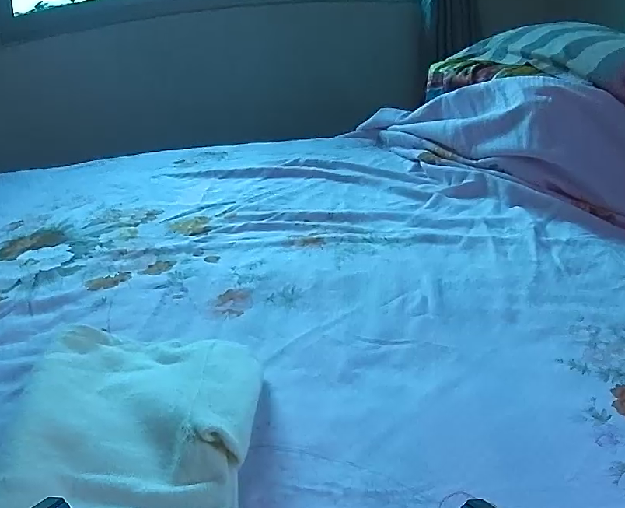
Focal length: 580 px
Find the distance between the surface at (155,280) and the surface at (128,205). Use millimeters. 352 millimetres.
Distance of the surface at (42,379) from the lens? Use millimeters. 422 millimetres.
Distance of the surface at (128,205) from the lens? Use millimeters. 991 millimetres.
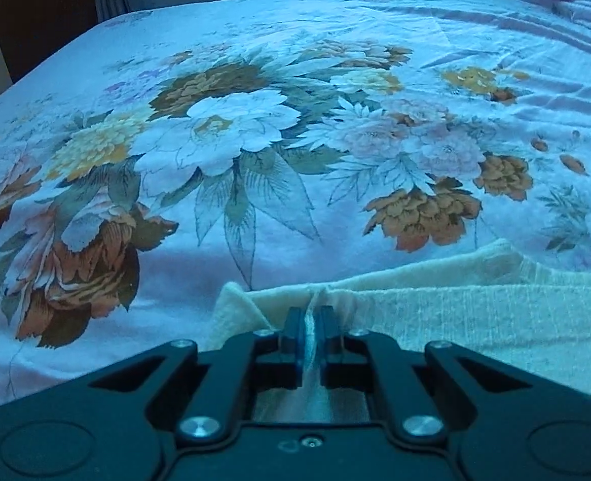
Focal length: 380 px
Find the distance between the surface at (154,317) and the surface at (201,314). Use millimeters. 25 millimetres.
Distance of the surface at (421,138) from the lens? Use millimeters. 241 millimetres.
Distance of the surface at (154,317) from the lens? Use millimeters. 168 millimetres.
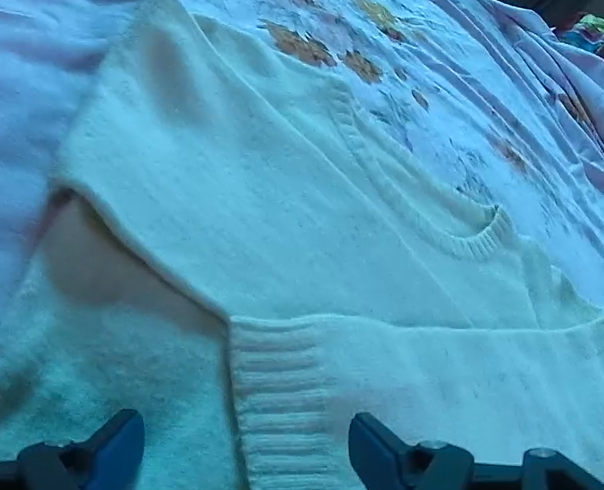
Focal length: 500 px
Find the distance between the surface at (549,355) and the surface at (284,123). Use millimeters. 243 millimetres.
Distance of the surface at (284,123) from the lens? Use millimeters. 266 millimetres.
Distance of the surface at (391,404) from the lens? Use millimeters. 208 millimetres.
